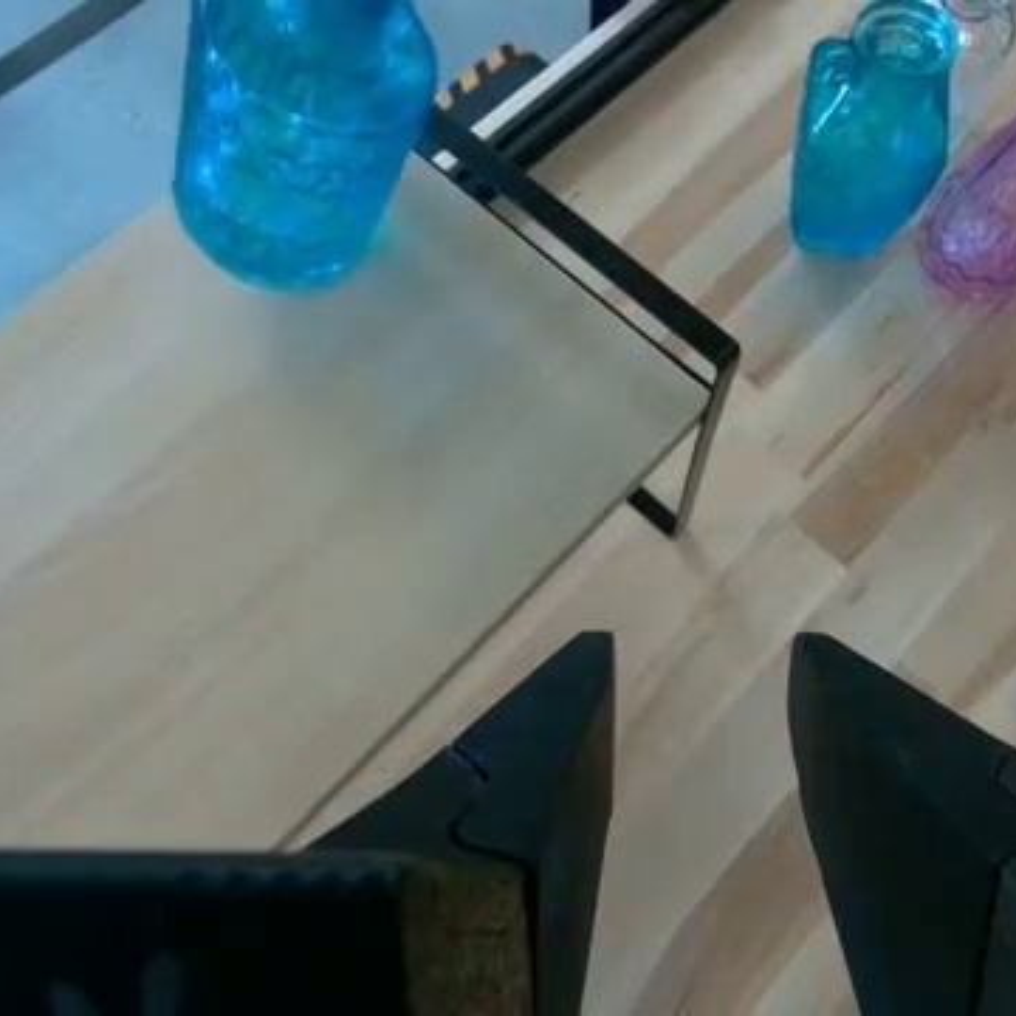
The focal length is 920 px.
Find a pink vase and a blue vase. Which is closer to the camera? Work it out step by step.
Pink vase: at (994, 224), depth ≈ 45.7 cm
Blue vase: at (309, 69), depth ≈ 24.2 cm
Compare the depths: 24.2 < 45.7
Answer: blue vase
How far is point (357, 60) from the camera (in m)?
0.256
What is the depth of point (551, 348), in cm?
31.1
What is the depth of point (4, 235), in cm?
143.2
